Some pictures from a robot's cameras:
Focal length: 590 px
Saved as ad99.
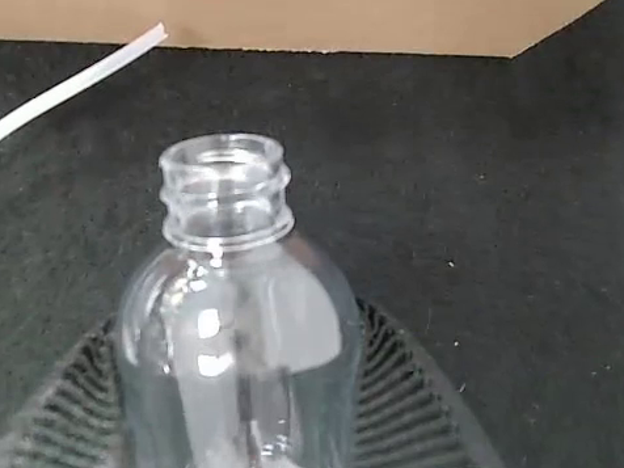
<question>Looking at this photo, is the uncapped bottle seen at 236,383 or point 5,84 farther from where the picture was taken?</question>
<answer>That's point 5,84.</answer>
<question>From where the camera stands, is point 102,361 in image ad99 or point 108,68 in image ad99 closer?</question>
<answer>Point 102,361 in image ad99, by the look of it.</answer>
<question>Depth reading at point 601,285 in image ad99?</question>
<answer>About 0.170 metres from the camera.</answer>
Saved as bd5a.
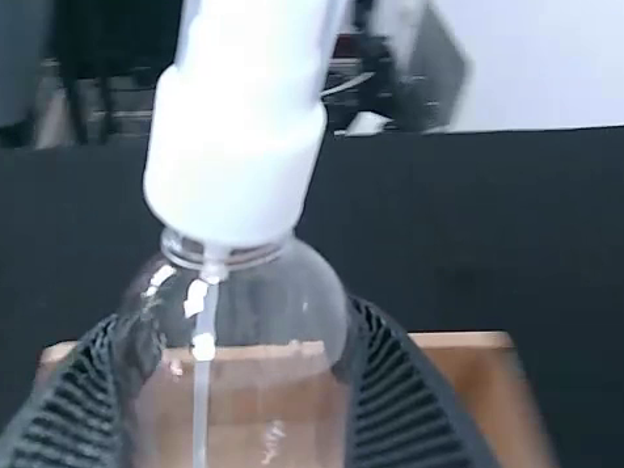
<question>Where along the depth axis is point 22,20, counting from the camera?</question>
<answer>0.628 metres, roughly.</answer>
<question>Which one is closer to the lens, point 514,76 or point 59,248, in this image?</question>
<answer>Point 59,248.</answer>
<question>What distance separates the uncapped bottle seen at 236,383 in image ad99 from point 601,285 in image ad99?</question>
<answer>It's about 0.115 metres.</answer>
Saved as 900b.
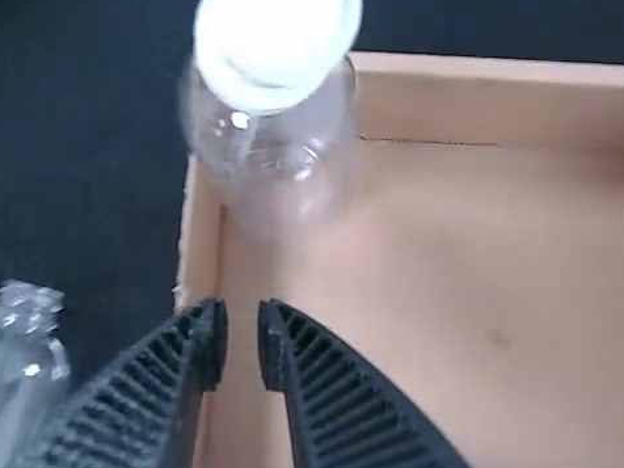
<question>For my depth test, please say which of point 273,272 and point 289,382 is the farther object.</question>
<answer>Point 273,272 is deeper.</answer>
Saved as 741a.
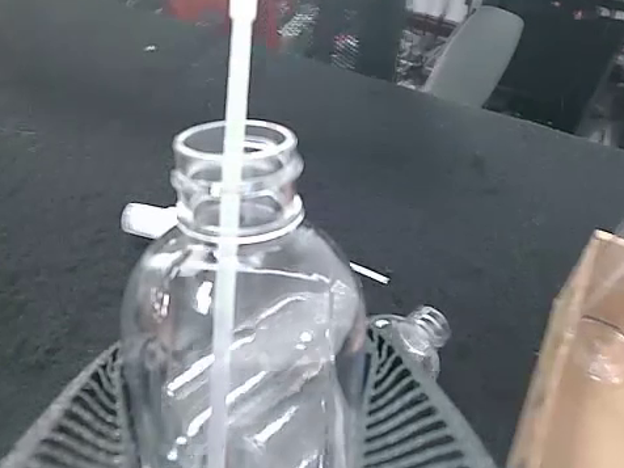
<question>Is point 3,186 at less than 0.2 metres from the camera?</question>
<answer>no</answer>
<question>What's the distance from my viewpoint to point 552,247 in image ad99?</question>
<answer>Roughly 0.168 metres from the viewpoint.</answer>
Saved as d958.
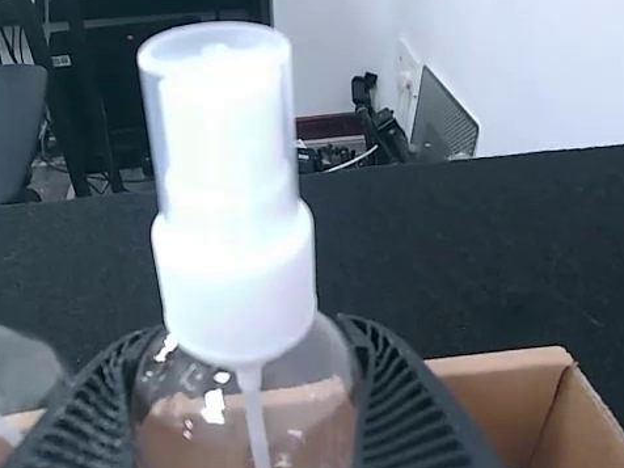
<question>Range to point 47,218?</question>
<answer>It's roughly 0.253 metres from the lens.</answer>
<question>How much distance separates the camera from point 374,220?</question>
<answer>0.258 metres from the camera.</answer>
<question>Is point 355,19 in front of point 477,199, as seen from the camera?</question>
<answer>no</answer>
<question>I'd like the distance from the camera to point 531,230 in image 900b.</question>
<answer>Roughly 0.214 metres.</answer>
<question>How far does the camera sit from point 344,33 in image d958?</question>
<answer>The depth is 1.727 metres.</answer>
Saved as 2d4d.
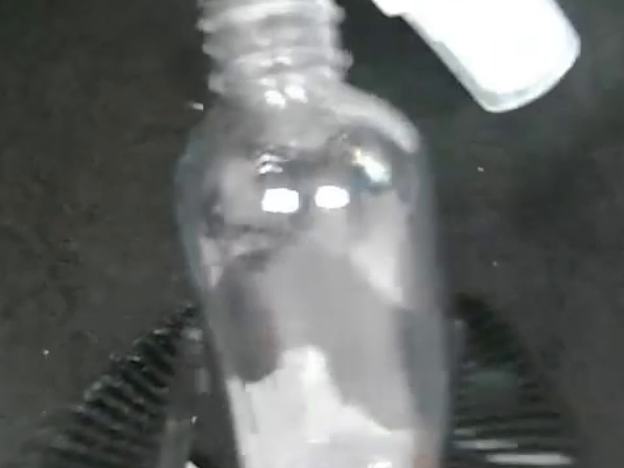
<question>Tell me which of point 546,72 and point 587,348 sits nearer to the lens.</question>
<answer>Looks like point 546,72.</answer>
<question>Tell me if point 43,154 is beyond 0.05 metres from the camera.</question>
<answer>yes</answer>
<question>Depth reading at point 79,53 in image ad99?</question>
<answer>Approximately 0.149 metres.</answer>
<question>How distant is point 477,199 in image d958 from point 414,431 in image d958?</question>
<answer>I'd say 0.190 metres.</answer>
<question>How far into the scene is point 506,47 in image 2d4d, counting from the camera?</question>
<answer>The depth is 0.097 metres.</answer>
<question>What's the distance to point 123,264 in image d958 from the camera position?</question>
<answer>Its depth is about 0.234 metres.</answer>
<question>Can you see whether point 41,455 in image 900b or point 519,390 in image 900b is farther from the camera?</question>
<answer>point 519,390 in image 900b</answer>
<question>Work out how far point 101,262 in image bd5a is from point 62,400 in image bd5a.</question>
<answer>0.220 metres</answer>
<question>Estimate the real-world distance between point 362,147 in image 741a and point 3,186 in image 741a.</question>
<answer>The distance is about 0.272 metres.</answer>
